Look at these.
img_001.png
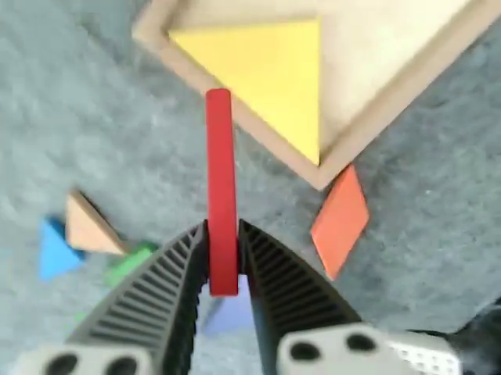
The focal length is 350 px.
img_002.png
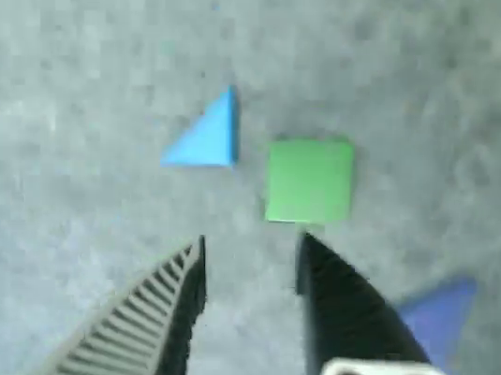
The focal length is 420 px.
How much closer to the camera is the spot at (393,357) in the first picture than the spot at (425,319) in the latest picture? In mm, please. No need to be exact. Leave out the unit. 113
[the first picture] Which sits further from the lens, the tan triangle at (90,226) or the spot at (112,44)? tan triangle at (90,226)
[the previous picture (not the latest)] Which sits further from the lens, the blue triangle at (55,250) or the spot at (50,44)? blue triangle at (55,250)
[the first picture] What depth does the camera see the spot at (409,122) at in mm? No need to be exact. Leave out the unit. 190
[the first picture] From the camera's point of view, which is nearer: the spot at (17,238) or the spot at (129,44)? spot at (129,44)
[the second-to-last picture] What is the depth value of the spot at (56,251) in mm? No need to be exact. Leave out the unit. 212
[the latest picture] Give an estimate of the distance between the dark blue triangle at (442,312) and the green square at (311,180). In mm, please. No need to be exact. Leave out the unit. 80
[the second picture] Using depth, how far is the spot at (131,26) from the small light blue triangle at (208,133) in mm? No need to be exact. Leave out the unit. 61
